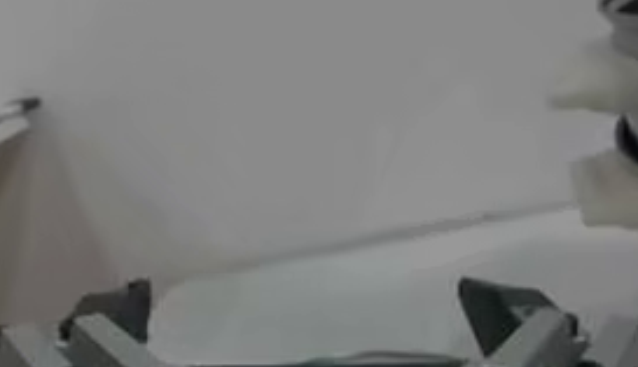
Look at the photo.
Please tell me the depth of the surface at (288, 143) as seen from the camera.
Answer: approx. 29.2 in
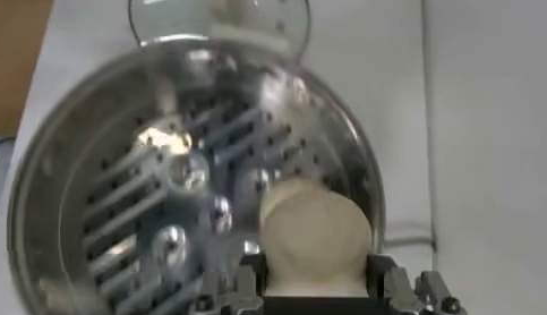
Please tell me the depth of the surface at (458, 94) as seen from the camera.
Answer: approx. 21.3 in
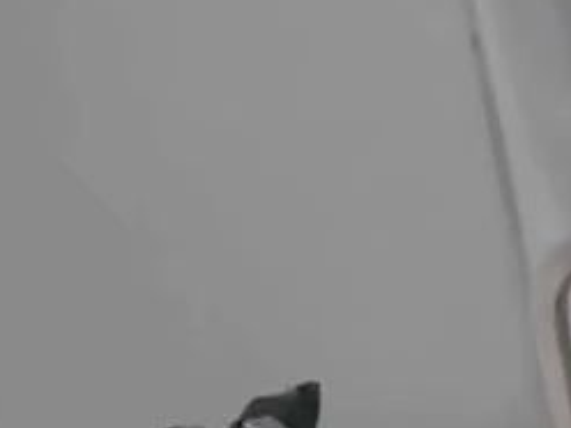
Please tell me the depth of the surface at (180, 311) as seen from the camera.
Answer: approx. 22.8 in
